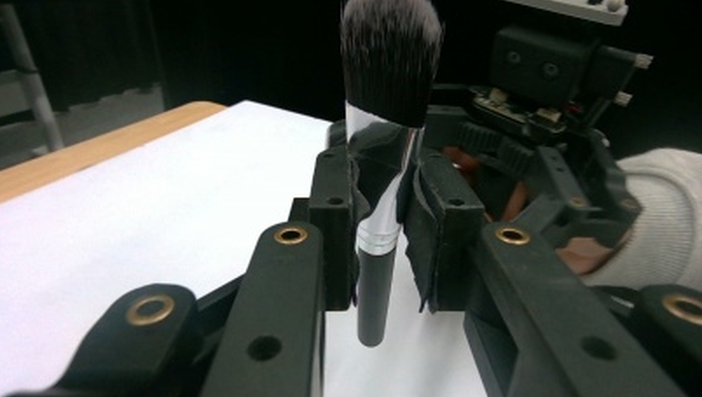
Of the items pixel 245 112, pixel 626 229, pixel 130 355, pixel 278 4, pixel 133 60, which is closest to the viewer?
pixel 130 355

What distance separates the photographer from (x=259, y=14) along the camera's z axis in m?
1.11

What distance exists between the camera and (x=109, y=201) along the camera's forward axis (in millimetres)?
353

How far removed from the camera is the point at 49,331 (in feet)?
0.77

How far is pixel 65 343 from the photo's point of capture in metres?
0.23

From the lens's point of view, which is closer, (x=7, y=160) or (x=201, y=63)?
(x=201, y=63)

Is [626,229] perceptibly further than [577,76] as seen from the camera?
No

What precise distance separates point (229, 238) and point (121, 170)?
173mm

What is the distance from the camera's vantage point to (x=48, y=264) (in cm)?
28.1

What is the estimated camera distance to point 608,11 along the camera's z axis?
0.555 feet

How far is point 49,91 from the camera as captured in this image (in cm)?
194.2

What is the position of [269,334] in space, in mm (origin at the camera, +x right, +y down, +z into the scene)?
(-11, 19, 53)

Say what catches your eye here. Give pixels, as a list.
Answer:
- makeup brush (393, 56)

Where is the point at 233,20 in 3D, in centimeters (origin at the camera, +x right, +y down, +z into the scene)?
(-36.8, -55.6, 117.2)

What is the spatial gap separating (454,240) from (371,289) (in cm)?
4.8

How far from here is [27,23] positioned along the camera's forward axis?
5.705 feet

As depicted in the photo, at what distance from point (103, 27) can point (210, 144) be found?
2.13 metres

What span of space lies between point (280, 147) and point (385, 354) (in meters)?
0.31
